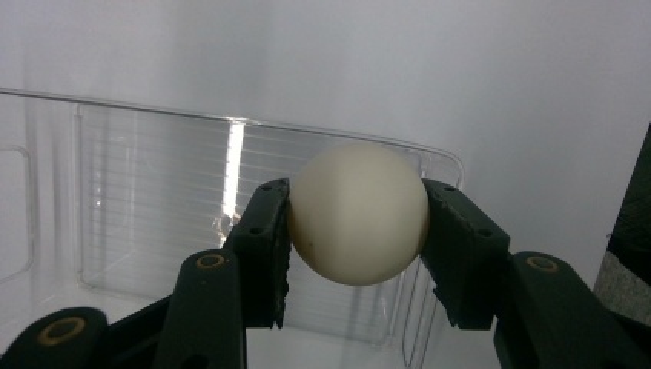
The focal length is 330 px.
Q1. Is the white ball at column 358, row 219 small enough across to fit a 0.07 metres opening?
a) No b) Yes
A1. b)

